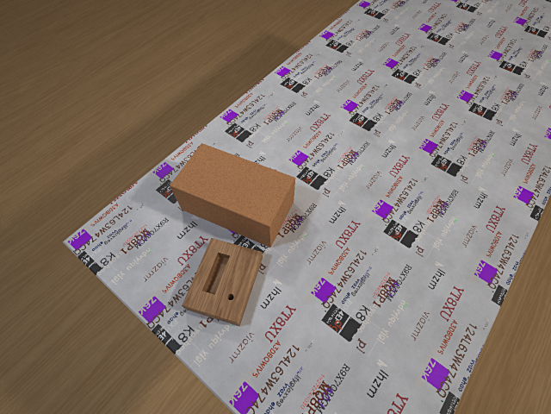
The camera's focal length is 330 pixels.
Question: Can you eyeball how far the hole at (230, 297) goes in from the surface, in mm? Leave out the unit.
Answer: 14

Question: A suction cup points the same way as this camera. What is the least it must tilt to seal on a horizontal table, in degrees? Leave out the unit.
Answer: 31

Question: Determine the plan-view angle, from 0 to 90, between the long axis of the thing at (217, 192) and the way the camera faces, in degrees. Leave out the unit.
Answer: 65

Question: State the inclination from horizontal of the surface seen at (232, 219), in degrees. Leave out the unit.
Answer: 90

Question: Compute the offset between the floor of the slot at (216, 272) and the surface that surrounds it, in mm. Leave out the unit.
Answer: 13

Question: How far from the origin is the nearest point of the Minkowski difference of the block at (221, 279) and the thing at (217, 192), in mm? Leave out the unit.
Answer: 18

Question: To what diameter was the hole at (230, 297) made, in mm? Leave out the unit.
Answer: 8

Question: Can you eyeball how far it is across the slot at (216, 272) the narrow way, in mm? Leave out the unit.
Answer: 18

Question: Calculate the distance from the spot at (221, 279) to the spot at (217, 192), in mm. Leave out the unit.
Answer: 114

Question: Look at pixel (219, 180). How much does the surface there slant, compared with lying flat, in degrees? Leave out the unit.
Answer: 0

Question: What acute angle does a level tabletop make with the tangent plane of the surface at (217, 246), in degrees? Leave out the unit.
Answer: 0

